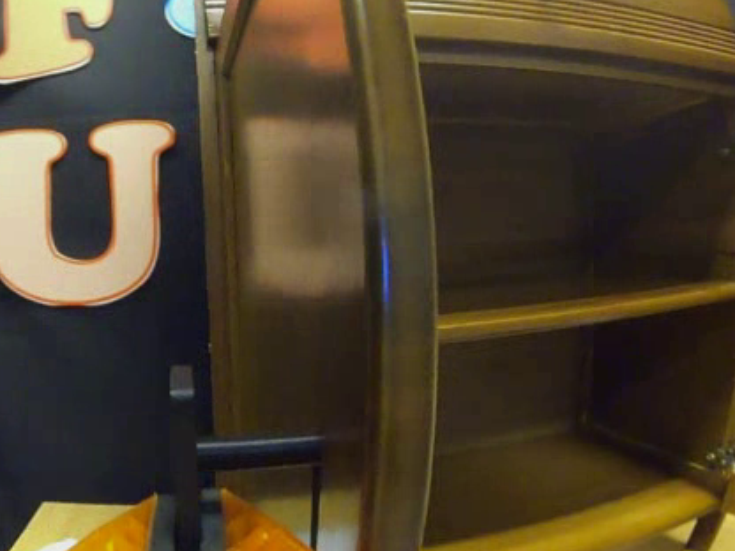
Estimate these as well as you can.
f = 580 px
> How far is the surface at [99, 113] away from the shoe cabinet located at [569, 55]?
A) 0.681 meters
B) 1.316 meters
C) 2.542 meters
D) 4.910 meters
A)
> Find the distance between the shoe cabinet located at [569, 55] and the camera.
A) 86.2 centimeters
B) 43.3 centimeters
B)
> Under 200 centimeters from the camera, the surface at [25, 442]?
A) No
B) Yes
B)
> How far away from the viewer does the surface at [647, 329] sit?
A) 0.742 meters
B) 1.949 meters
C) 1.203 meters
A)
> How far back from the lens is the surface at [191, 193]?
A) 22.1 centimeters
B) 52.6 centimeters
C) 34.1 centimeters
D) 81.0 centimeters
D)
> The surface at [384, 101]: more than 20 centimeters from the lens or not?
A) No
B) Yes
A)
